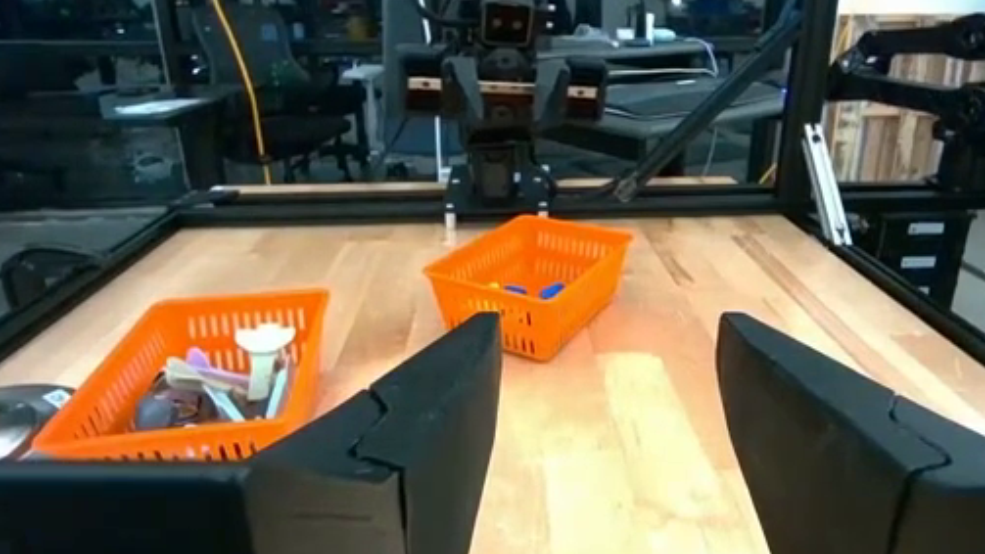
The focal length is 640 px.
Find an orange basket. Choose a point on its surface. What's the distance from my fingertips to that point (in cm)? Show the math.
Where the fingertips would meet: at (607, 340), depth ≈ 11.0 cm
Orange basket: at (535, 253), depth ≈ 60.0 cm
Forward = object depth − fingertip depth = 60.0 − 11.0 = 49.0 cm
Right of the fingertips ≈ -2.2 cm
Down from the fingertips ≈ 0.3 cm
Straight-line distance = √(forward² + right² + down²) = √(49.0² + (-2.2)² + 0.3²) = 49.1 cm
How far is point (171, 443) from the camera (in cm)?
29.8
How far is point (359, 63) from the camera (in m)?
3.144
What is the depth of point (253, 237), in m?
0.712
